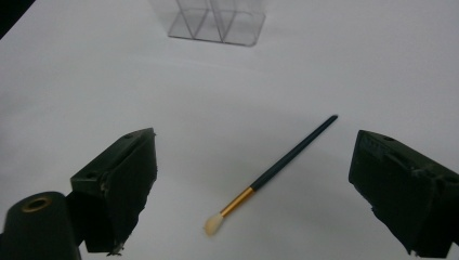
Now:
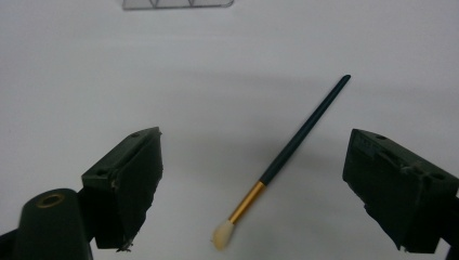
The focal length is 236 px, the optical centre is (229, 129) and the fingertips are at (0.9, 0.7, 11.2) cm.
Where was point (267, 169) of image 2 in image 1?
[258, 178]
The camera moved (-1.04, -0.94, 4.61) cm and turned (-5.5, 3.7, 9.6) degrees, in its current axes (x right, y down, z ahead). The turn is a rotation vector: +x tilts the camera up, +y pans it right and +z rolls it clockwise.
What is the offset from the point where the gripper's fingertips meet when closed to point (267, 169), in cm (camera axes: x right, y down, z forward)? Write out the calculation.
In image 1: (258, 178)
Lens distortion: small
Without the rotation = (258, 178) rotated by (5.5, -3.7, -9.6) degrees = (248, 150)
Parallax in x = 248 − 267 = -19 px
Pixels from centre = 248 − 229 = 19 px
Depth = (focal length × move right − pixels from centre × move ahead) / parallax = (236 × (-1.04) − 19 × 4.61) / (-19) = (-245.44 − 87.59) / (-19) = -333.03 / (-19) = 17.5 cm
Right of the camera = (x − centre x) × depth / focal length = (267 − 229) × 17.5 / 236 = 2.8 cm
Down from the camera = (y − centre y) × depth / focal length = (169 − 129) × 17.5 / 236 = 3.0 cm
From the fingertips = (right, down, depth) − fingertips = (2.8, 3.0, 17.5) − (0.9, 0.7, 11.2) = (1.9, 2.3, 6.3) cm
Is that point where the fingertips would close? no
